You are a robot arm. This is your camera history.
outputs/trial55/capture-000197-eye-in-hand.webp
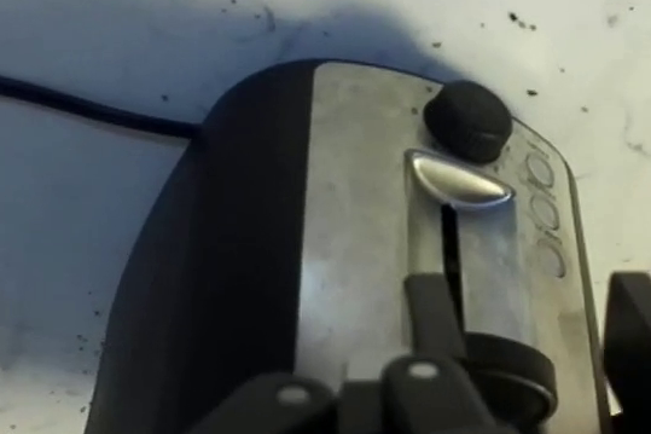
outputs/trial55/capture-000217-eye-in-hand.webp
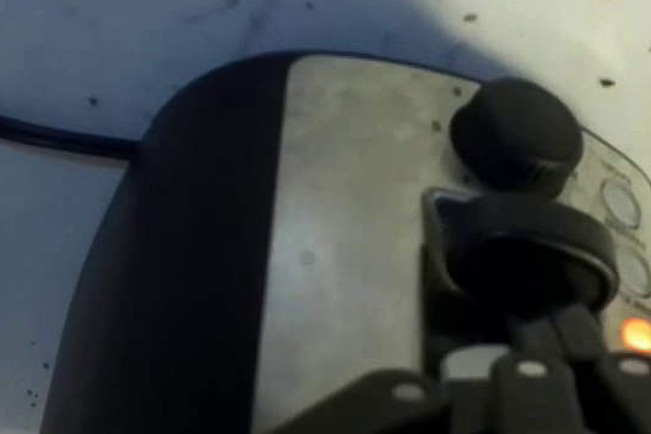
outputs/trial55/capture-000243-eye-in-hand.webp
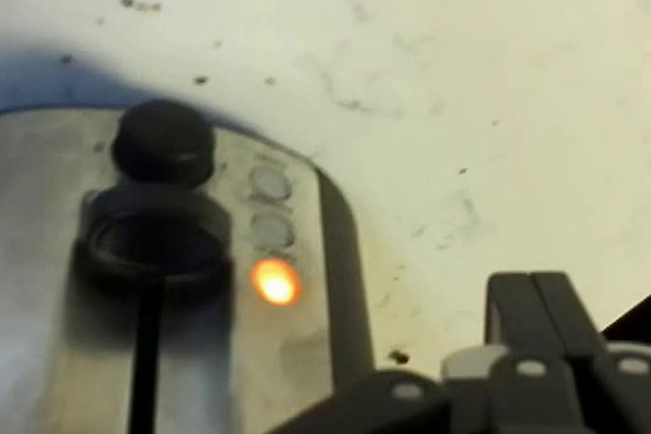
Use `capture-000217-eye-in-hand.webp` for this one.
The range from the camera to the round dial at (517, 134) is 186 mm.
